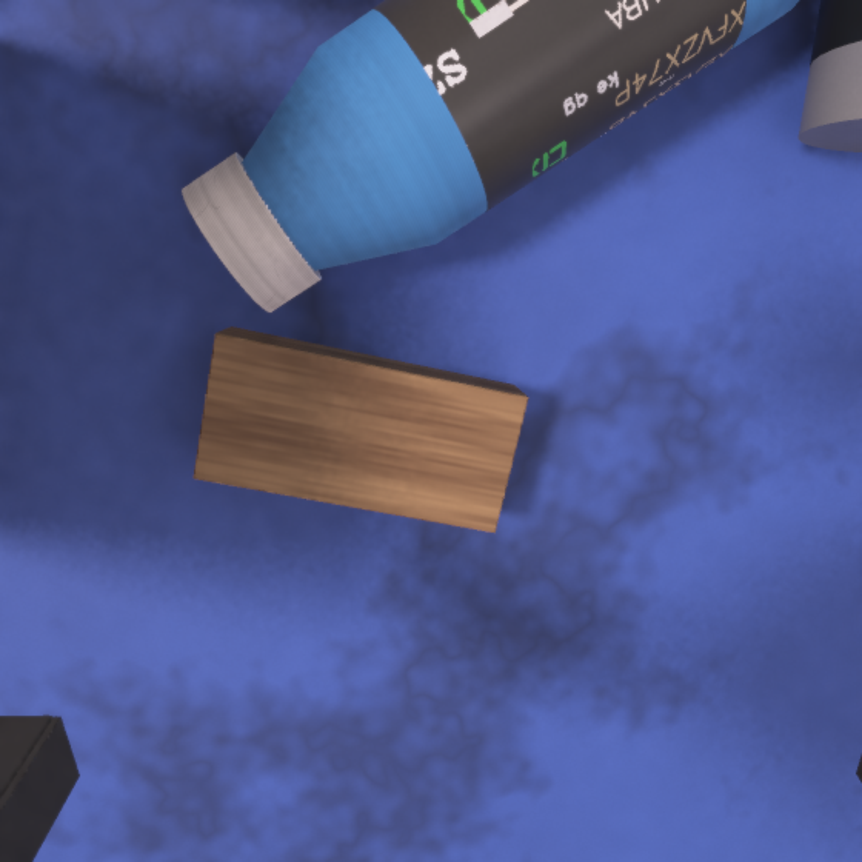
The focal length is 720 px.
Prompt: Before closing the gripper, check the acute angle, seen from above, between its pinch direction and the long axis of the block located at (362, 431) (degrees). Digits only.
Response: 14

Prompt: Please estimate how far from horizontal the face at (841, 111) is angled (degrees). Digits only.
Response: 71

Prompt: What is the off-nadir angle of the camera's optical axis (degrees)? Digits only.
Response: 14

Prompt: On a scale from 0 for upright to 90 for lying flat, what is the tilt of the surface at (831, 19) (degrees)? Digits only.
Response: 2

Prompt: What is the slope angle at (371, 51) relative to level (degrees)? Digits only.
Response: 35

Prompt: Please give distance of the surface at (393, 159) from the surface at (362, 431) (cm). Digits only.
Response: 6

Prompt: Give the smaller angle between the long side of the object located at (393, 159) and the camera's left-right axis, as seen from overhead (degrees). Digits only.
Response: 33

